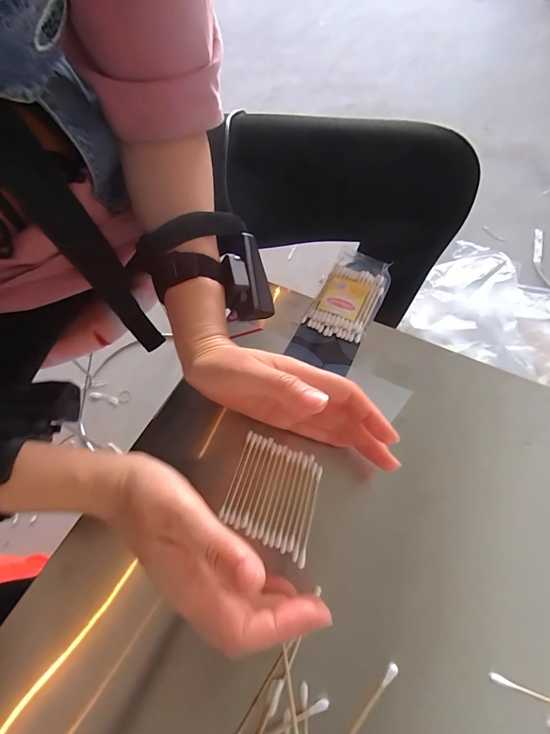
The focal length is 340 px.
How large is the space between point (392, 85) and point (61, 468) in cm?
259.4

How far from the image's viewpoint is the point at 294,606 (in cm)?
18.9

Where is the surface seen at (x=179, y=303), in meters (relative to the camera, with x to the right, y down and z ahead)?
(-0.075, -0.050, 0.271)

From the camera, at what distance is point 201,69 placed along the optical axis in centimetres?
25.5

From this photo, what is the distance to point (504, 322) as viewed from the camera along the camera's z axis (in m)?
0.596

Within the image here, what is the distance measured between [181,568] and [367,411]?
5.79 inches

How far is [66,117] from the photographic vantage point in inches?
10.15

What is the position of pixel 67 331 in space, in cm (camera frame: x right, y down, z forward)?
(-22.6, -3.8, 37.5)

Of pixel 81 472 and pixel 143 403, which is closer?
pixel 81 472

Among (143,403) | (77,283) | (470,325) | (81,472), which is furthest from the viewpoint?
(143,403)

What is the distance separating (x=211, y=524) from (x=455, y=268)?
2.493ft

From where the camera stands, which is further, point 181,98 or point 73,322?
point 73,322

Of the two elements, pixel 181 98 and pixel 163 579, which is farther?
pixel 181 98

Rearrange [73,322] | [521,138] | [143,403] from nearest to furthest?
[73,322], [143,403], [521,138]

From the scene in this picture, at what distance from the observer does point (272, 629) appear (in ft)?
0.591

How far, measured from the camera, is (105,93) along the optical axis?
0.254 metres

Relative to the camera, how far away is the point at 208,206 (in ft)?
0.981

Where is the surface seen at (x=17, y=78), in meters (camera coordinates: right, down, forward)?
(-0.153, -0.171, 0.205)

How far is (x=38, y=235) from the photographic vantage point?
28.0 centimetres

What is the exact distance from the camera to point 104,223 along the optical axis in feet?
1.027

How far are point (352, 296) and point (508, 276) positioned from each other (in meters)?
0.474

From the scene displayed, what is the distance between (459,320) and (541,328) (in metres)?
0.175

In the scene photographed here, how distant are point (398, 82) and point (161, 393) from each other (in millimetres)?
2278
